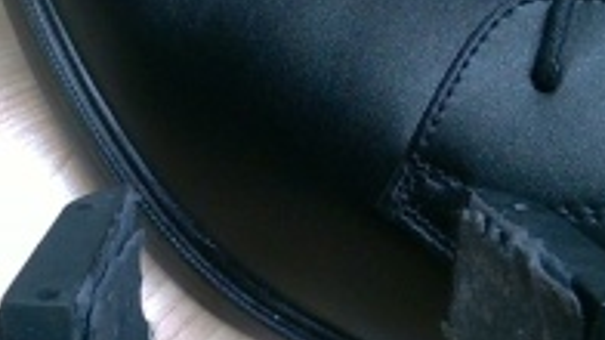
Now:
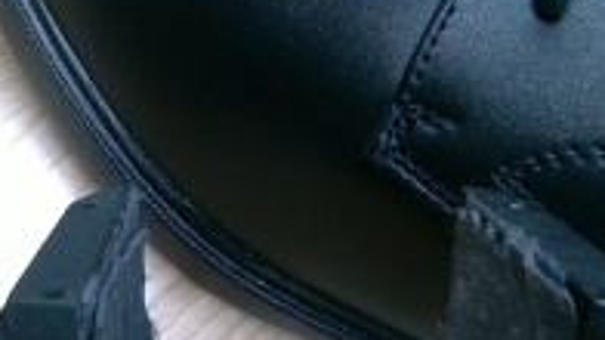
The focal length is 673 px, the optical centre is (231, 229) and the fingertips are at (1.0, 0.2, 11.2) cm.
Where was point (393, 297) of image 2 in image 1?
[400, 333]
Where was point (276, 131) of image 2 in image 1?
[294, 180]
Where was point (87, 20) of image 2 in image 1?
[118, 71]
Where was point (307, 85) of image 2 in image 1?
[323, 139]
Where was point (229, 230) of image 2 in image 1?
[249, 269]
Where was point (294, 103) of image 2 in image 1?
[311, 156]
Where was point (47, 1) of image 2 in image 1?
[77, 47]
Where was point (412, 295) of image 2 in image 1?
[419, 332]
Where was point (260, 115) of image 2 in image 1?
[280, 166]
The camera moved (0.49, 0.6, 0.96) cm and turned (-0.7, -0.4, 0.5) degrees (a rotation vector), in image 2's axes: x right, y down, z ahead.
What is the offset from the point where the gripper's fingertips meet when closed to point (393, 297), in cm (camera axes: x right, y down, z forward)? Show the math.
Match in image 1: (400, 333)
Lens distortion: small
Without the rotation = (400, 333) rotated by (0.7, 0.4, -0.5) degrees = (406, 323)
Shift in y = 323 - 297 = 26 px
Pixels from centre = 323 - 229 = 94 px
Depth = (focal length * move down - pixels from centre * move ahead) / shift = (673 * 0.6 - 94 * 0.96) / 26 = (403.8 - 90.24) / 26 = 313.56 / 26 = 12.1 cm
Right of the camera = (x - centre x) * depth / focal length = (393 - 231) * 12.1 / 673 = 2.9 cm
Down from the camera = (y - centre y) * depth / focal length = (297 - 229) * 12.1 / 673 = 1.2 cm
Offset = (right, down, depth) - fingertips = (2.9, 1.2, 12.1) - (1.0, 0.2, 11.2) = (1.9, 1.0, 0.9) cm
Between the fingers? maybe
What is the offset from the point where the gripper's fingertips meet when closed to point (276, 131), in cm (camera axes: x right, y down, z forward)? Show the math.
Match in image 1: (294, 180)
Lens distortion: small
Without the rotation = (294, 180) rotated by (0.7, 0.4, -0.5) degrees = (298, 171)
Shift in y = 171 - 131 = 40 px
Pixels from centre = 171 - 229 = -58 px
Depth = (focal length * move down - pixels from centre * move ahead) / shift = (673 * 0.6 - (-58) * 0.96) / 40 = (403.8 - (-55.68)) / 40 = 459.48 / 40 = 11.5 cm
Right of the camera = (x - centre x) * depth / focal length = (276 - 231) * 11.5 / 673 = 0.8 cm
Down from the camera = (y - centre y) * depth / focal length = (131 - 229) * 11.5 / 673 = -1.7 cm
Offset = (right, down, depth) - fingertips = (0.8, -1.7, 11.5) - (1.0, 0.2, 11.2) = (-0.2, -1.9, 0.3) cm
Between the fingers? maybe
